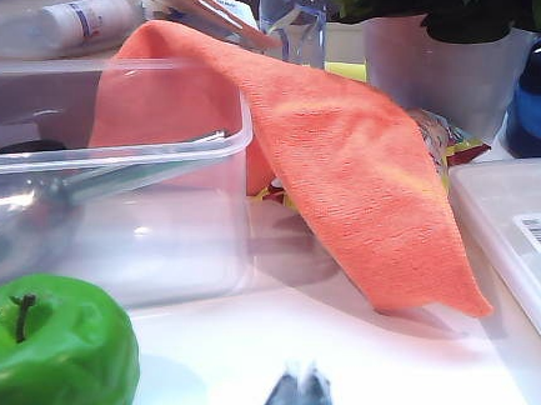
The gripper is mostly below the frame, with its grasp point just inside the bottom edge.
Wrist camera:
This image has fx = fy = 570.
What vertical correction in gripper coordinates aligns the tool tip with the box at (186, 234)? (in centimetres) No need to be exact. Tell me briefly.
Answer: Go 12 centimetres down.
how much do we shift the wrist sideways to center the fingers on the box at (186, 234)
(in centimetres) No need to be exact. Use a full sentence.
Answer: I need to move sideways to line up with the box at (186, 234), and the move is 9 centimetres to the left.
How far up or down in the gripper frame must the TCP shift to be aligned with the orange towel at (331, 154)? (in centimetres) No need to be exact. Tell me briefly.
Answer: Move 9 centimetres down.
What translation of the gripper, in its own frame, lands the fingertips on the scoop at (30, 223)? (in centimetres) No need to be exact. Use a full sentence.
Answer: Move 16 centimetres to the left, 10 centimetres down and 17 centimetres forward.
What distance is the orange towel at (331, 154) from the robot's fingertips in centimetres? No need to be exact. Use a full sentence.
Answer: The gap from the gripper tips to the orange towel at (331, 154) is around 24 centimetres.
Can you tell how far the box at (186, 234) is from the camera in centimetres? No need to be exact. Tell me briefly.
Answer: The box at (186, 234) is at a depth of 31 centimetres.
